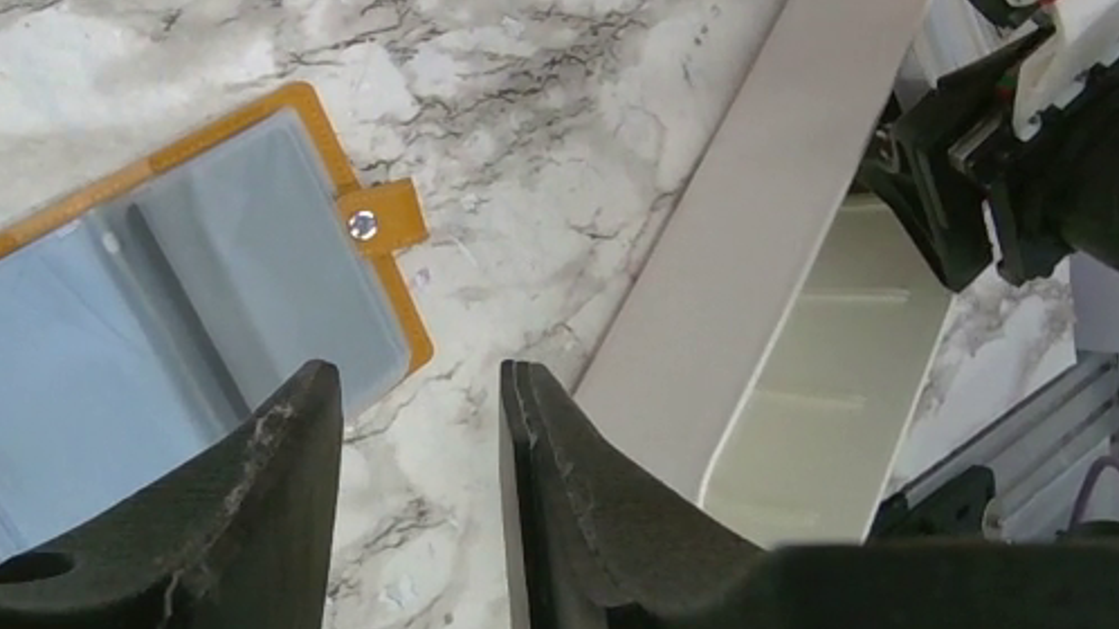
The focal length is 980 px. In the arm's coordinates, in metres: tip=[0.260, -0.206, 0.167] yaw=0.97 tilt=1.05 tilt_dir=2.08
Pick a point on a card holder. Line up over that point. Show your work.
Card holder: at (75, 353)
Spot straight below the gripper: (110, 337)
Offset right in the picture: about -0.009 m
Offset up in the picture: about -0.004 m
Picture right, in the arm's axes = (cos(yaw), sin(yaw)) = (cos(0.97), sin(0.97)) = (0.565, 0.825)
Picture up, in the arm's axes = (-sin(yaw), cos(yaw)) = (-0.825, 0.565)
Move = offset right * picture right + offset up * picture up = -0.009 * (0.565, 0.825) + (-0.004) * (-0.825, 0.565) = (-0.002, -0.010) m
New position = tip + move = (0.260, -0.206) + (-0.002, -0.010) = (0.258, -0.216) m
Distance to move = sqrt((-0.002)^2 + (-0.010)^2) = 0.010 m
Lined up before the move (within 0.02 m)? 0.010 < 0.02, so yes
